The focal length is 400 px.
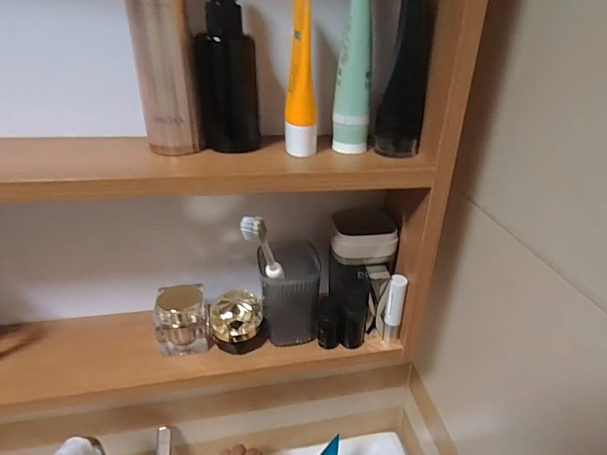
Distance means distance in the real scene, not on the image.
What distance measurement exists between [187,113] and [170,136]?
0.022 meters

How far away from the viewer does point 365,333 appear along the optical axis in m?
0.418

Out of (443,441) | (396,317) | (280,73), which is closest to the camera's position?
(280,73)

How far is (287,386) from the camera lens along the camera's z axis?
0.584 metres

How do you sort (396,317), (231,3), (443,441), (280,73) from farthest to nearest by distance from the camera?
(443,441)
(396,317)
(280,73)
(231,3)

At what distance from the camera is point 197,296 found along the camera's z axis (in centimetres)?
40.3

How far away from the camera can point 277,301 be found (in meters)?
0.378

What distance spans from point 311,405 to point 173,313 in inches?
15.38

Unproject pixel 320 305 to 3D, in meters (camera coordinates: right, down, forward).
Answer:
(0.018, 0.077, 0.392)

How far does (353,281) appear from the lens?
15.71 inches

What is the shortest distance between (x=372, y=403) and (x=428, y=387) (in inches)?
6.65

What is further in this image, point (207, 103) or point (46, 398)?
point (46, 398)

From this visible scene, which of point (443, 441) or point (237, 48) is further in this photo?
point (443, 441)

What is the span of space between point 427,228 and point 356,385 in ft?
1.224

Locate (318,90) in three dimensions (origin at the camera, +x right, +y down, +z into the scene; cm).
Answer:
(1.5, -13.0, 37.5)

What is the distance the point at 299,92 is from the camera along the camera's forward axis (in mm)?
305

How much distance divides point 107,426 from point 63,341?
213 mm

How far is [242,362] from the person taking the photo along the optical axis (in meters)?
0.405

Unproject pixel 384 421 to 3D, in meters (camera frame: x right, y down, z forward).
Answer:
(0.141, 0.335, 0.675)

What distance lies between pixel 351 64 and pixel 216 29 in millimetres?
104

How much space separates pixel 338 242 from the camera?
1.286 ft

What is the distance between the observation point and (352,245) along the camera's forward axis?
0.391 m
